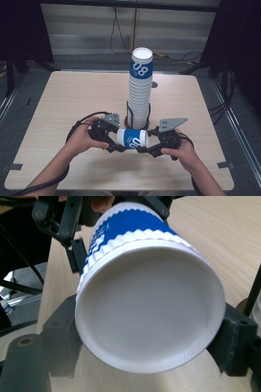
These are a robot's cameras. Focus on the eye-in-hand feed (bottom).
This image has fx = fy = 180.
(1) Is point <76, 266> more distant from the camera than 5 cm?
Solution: Yes.
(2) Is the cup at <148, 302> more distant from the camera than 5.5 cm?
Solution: Yes.
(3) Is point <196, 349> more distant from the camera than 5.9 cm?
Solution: Yes.
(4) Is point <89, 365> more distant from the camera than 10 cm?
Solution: Yes.
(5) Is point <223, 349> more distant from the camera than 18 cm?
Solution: No.
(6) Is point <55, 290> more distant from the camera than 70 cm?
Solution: No.
